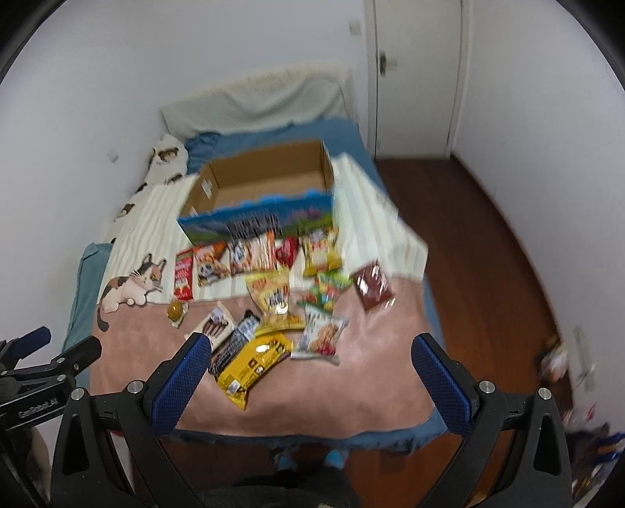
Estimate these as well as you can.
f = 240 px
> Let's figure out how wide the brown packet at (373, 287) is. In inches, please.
2.5 inches
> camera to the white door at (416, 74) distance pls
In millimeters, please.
1336 millimeters
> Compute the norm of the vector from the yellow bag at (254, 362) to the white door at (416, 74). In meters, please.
2.096 meters
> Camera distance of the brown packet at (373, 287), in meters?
0.437 meters
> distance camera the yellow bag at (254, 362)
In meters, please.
0.392 meters
